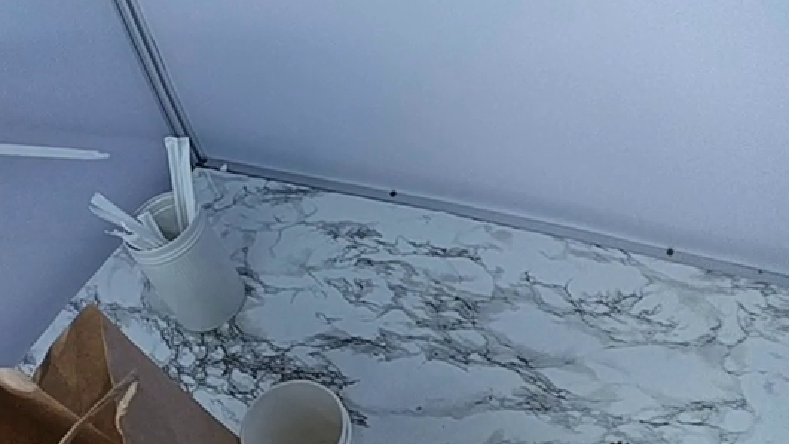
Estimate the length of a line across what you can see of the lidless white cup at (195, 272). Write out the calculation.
Physical span ≈ 18.4 cm
Endpoints: (146, 202), (228, 319)
Span in the image = sqrt((228 - 146)^2 + (319 - 202)^2) = 143 px
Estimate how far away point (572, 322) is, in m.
0.540
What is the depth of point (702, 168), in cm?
50.2
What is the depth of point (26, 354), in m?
0.675
